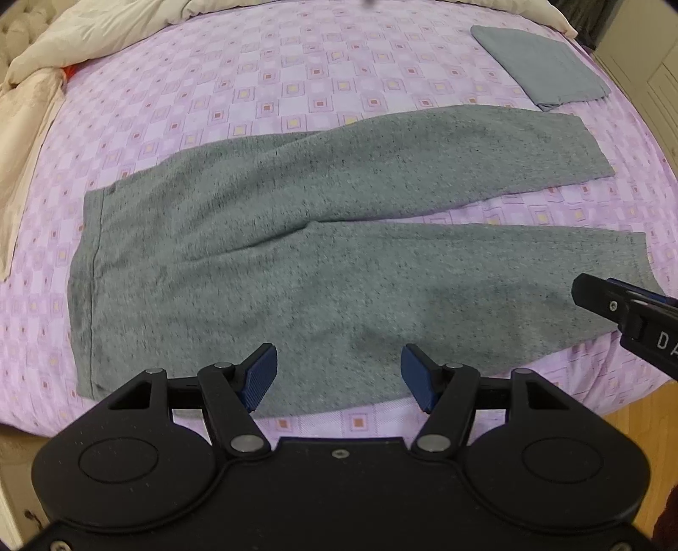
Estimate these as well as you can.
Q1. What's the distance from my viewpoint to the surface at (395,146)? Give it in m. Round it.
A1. 0.36 m

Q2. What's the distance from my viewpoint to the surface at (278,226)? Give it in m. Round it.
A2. 0.32 m

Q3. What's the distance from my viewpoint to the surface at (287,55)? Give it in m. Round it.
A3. 0.44 m

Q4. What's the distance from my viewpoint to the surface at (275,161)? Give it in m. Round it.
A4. 0.34 m

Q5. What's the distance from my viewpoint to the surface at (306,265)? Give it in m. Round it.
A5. 0.31 m

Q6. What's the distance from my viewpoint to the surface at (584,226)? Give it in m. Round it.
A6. 0.34 m

